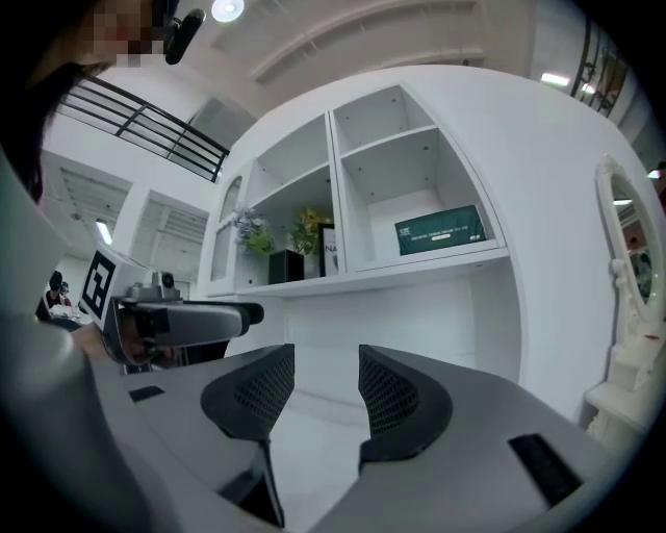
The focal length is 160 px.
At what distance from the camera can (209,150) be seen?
177.0 centimetres

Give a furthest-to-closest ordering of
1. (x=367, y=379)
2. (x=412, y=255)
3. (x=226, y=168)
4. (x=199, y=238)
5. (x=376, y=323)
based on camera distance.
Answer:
(x=199, y=238) → (x=226, y=168) → (x=376, y=323) → (x=412, y=255) → (x=367, y=379)

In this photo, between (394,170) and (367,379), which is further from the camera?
(394,170)

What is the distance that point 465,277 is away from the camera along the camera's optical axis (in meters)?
0.37

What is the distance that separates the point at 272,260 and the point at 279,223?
23.3cm

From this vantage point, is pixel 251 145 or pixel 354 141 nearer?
pixel 354 141

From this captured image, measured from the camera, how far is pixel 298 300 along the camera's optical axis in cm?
65.5

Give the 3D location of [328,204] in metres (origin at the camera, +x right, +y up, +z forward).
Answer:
(-0.014, 0.225, 0.566)

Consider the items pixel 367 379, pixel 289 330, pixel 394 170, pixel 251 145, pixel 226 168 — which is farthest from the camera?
pixel 226 168

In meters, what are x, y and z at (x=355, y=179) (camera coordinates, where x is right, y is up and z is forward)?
(0.071, 0.260, 0.443)

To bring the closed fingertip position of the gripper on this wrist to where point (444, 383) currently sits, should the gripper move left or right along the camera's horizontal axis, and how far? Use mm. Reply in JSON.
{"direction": "right", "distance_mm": 51}

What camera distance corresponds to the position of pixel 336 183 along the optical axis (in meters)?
0.36

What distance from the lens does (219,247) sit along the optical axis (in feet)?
2.00

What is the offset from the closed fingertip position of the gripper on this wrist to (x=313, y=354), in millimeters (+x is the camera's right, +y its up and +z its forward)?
(-65, -300, 460)

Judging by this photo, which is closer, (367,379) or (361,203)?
(367,379)

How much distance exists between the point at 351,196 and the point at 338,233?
131 mm

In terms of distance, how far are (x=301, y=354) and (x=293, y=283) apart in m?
0.40

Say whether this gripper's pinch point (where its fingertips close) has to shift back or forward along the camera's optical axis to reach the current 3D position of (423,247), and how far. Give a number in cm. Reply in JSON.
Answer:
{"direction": "forward", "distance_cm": 15.4}

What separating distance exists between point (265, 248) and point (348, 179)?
0.34 metres

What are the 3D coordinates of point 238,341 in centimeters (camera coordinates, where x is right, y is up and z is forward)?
(-31.3, -26.0, 45.1)

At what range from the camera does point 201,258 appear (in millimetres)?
1442

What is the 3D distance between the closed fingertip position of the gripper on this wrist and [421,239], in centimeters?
25.2

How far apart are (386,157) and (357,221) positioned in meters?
0.20

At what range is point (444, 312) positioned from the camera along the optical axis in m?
0.39

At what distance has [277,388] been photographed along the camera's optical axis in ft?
0.26

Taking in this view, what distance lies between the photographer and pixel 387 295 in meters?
0.48

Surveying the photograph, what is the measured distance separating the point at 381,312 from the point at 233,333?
45.4 centimetres
